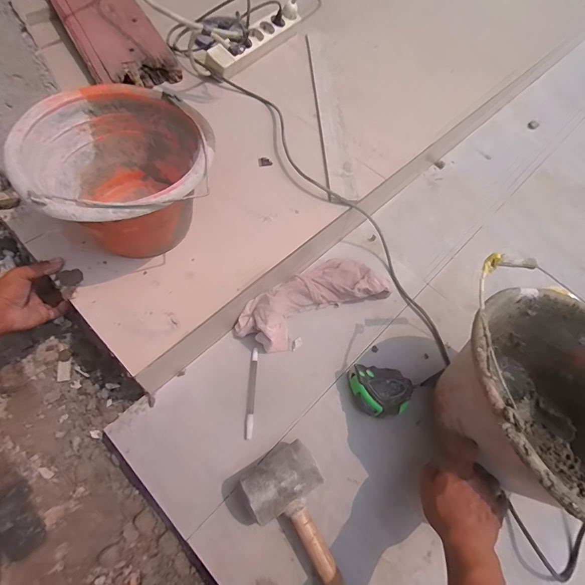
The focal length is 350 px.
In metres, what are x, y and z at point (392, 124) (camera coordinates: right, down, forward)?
(0.216, -0.364, 0.761)

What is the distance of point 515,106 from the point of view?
3.292ft

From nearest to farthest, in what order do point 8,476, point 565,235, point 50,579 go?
point 50,579
point 8,476
point 565,235

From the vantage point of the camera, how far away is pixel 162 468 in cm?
52.0

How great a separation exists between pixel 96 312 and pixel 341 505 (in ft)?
1.50

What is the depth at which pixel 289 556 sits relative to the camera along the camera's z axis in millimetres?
482

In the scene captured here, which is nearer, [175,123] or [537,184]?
[175,123]

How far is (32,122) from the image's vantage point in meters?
0.47

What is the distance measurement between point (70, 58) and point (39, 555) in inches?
39.37

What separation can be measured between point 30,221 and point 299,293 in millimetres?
463

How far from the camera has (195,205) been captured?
0.61m

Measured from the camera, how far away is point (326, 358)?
616 mm

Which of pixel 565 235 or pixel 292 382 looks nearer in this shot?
pixel 292 382

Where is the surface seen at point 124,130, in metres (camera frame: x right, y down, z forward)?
(-0.266, -0.257, 0.558)

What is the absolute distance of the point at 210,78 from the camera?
2.591 feet

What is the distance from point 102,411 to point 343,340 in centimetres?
42.2

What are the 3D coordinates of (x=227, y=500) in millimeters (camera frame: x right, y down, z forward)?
(-93, 297, 503)

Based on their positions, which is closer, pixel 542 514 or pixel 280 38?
pixel 542 514

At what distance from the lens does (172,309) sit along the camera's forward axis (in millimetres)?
531

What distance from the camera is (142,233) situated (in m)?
0.50

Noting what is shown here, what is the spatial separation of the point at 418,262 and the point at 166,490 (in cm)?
61.0

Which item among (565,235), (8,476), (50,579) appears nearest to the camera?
(50,579)

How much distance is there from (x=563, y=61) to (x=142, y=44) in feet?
4.13
